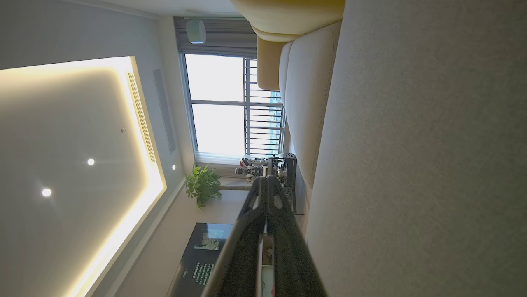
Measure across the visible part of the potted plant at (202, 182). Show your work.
True size ≈ 65.1 cm
Edges: (202, 168), (204, 206)
Size in pixels = √((204 - 202)² + (206 - 168)²) = 38 px
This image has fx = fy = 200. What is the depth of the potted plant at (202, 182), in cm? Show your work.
Depth = focal length × true size / size in pixels = 200 × 65.1 / 38 = 342.6 cm
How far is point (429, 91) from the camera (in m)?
0.14
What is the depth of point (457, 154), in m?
0.12
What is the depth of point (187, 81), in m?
3.55
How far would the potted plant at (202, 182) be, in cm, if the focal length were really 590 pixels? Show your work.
Depth = focal length × true size / size in pixels = 590 × 65.1 / 38 = 1010.8 cm
